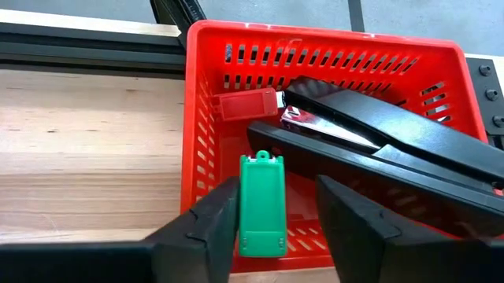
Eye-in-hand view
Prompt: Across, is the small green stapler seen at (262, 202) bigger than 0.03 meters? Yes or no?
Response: No

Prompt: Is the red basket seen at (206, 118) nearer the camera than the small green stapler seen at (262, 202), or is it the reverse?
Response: For the red basket seen at (206, 118) versus the small green stapler seen at (262, 202), closer to the camera is the small green stapler.

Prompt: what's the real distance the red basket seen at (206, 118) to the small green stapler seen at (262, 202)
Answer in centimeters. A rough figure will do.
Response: The 3D distance between the red basket seen at (206, 118) and the small green stapler seen at (262, 202) comes to 6 centimeters.

